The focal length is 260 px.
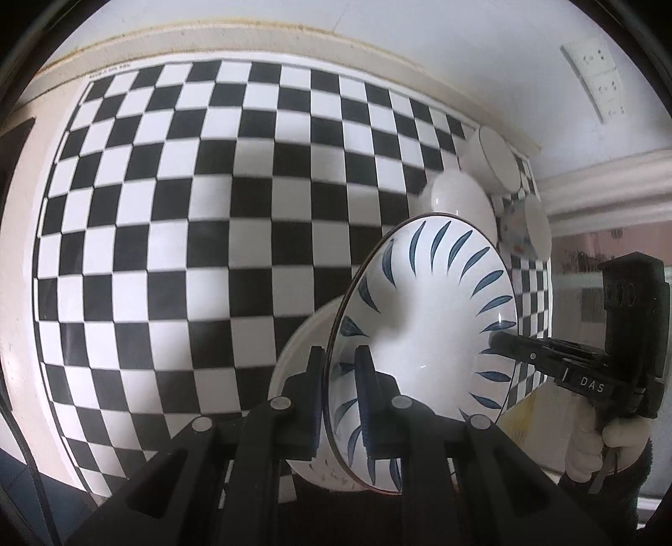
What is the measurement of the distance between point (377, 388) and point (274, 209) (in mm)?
210

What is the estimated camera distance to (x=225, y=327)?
223 mm

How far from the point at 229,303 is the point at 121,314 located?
116mm

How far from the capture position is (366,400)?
3.29 inches

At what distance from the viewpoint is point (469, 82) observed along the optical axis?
0.30 m

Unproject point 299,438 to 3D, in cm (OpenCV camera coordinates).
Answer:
(-1.1, 4.7, 6.7)

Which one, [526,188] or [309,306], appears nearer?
[309,306]

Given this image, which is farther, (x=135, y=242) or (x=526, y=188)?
(x=526, y=188)

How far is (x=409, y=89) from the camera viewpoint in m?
0.33

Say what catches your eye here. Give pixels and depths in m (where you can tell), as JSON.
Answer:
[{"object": "patterned bowl", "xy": [525, 227], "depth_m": 0.321}, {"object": "checkered mat", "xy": [168, 210], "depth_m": 0.205}, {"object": "plain white bowl", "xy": [458, 198]}]

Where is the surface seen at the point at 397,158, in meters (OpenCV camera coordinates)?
(0.081, -0.169, 0.309)

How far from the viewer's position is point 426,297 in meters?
0.17

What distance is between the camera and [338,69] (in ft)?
0.93

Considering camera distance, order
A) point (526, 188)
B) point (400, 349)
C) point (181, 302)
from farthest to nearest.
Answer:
point (526, 188) → point (181, 302) → point (400, 349)

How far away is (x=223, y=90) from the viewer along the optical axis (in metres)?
0.22

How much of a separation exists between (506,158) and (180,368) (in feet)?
1.77

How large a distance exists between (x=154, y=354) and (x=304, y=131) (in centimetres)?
28.9

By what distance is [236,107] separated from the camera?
230 mm
